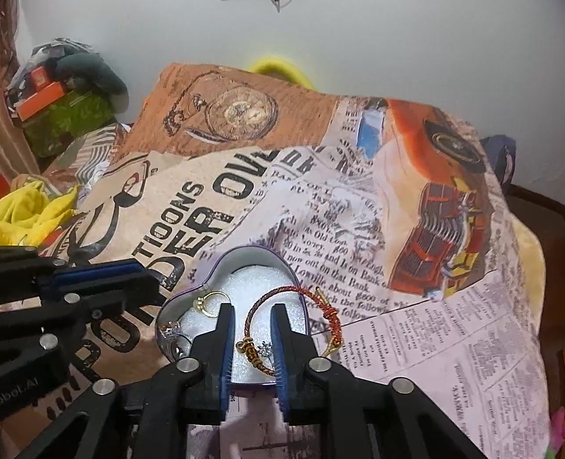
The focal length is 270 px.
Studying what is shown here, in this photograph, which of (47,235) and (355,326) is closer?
(355,326)

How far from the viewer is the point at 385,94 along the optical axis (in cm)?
110.9

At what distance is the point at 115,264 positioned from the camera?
0.393 ft

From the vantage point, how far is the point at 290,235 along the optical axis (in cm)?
23.2

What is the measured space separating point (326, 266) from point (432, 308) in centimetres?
9.7

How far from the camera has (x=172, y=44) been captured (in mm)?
1072

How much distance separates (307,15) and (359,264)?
118.6cm

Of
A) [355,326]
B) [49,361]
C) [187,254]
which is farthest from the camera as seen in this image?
[187,254]

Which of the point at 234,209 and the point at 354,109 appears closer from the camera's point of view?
the point at 234,209

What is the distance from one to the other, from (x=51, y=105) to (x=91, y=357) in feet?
4.848

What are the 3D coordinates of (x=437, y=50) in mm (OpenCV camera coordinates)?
(723, -800, 877)

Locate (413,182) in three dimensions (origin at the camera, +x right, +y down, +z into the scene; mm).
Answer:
(201, -73, 376)

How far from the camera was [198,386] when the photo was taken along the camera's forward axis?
0.220 feet

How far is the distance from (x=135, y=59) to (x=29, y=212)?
119.1 centimetres

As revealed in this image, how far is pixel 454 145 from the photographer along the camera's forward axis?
0.443 meters

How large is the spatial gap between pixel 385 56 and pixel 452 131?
0.767 m

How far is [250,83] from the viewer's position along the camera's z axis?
1.765 ft

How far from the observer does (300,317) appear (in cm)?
16.4

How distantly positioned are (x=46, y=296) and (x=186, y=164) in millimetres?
222

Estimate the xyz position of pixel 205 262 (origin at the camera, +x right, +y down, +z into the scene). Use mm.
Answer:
(-60, 25, 206)

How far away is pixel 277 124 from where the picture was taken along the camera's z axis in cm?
45.4

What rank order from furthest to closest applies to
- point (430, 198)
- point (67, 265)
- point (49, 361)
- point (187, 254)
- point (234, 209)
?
point (430, 198), point (234, 209), point (187, 254), point (67, 265), point (49, 361)

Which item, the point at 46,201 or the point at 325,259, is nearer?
the point at 325,259
